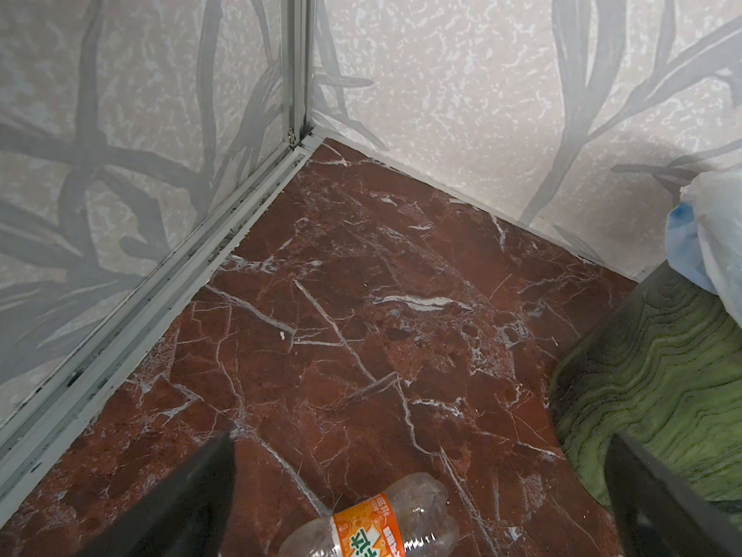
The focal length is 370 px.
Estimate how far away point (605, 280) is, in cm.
55.2
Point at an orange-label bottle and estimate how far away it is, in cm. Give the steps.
Pixel: (367, 534)
Edge pixels: (339, 546), (400, 534)
Apparent span = √((400 - 339)² + (546 - 534)²) = 62 px
Physical span ≈ 4.3 cm
Distance from the camera = focal length · physical span / apparent span = 370 · 4.3 / 62 = 25.7 cm
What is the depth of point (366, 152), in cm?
57.5
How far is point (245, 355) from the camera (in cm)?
36.4
